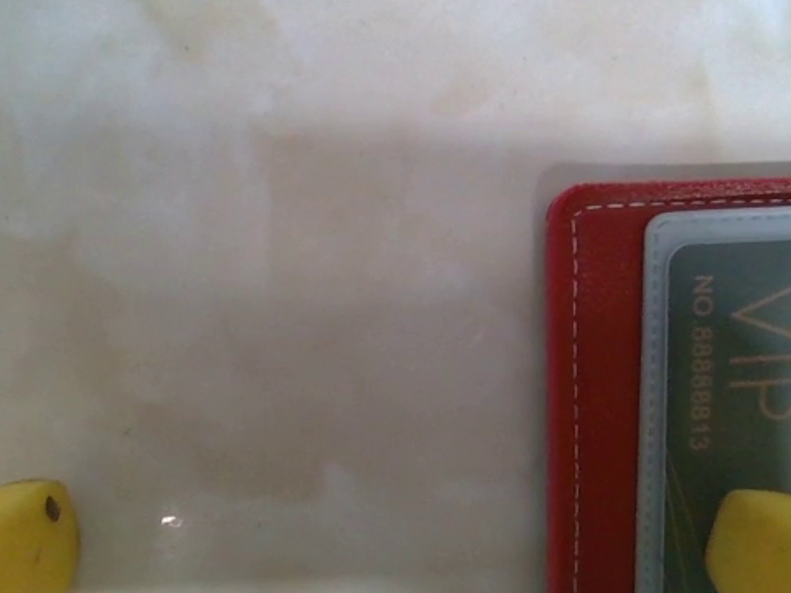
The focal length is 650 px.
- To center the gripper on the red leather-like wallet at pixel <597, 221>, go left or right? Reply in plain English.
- The answer is right.
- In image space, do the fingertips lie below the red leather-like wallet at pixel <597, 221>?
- Yes.
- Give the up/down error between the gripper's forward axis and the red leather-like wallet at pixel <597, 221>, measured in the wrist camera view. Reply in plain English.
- Looks like 4.1 centimetres up.
